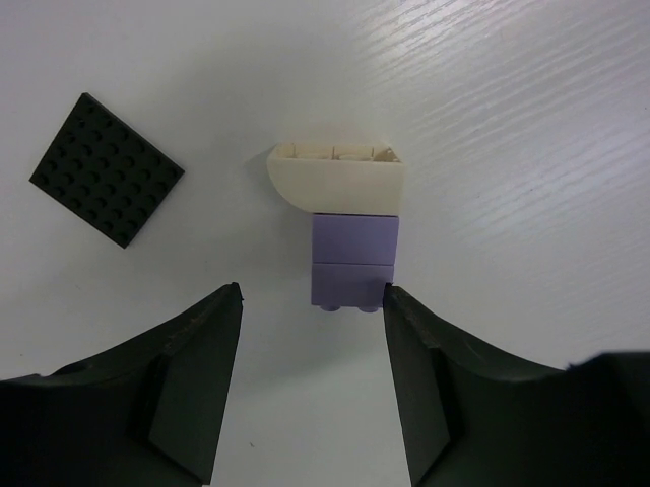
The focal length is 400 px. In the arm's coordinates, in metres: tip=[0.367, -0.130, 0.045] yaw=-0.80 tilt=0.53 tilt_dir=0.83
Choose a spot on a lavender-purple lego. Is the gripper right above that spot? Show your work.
Lavender-purple lego: at (343, 238)
Where the gripper would land: (311, 286)
Gap right in the image ≈ 0.012 m
Gap up in the image ≈ 0.021 m
Image right, in the arm's axes = (cos(yaw), sin(yaw)) = (cos(-0.80), sin(-0.80)) = (0.697, -0.717)
Image up, in the arm's axes = (-sin(yaw), cos(yaw)) = (0.717, 0.697)
Move = gap right × image right + gap up × image up = 0.012 × (0.697, -0.717) + 0.021 × (0.717, 0.697) = (0.023, 0.006) m
Target = tip + move = (0.367, -0.130) + (0.023, 0.006) = (0.390, -0.124) m
Distance to move = √(0.023² + 0.006²) = 0.024 m
Lined up (within 0.02 m)? 0.024 ≥ 0.02, so no
